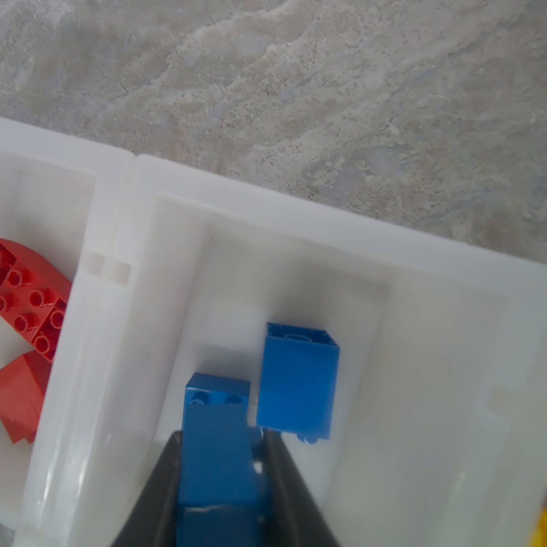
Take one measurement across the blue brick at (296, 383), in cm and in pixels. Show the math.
Real span ≈ 3.2 cm
Endpoints: (260, 379), (335, 388)
Span in pixels = √((335 − 260)² + (388 − 379)²) = 76 px
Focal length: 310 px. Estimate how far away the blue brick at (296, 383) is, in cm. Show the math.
Distance from the camera = focal length × real span ÷ span in pixels = 310 × 3.2 ÷ 76 = 13.1 cm
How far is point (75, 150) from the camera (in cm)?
9.7
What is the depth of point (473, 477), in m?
0.08
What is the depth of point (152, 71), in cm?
17.4
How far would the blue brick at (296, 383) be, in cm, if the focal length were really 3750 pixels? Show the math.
Distance from the camera = focal length × real span ÷ span in pixels = 3750 × 3.2 ÷ 76 = 157.9 cm
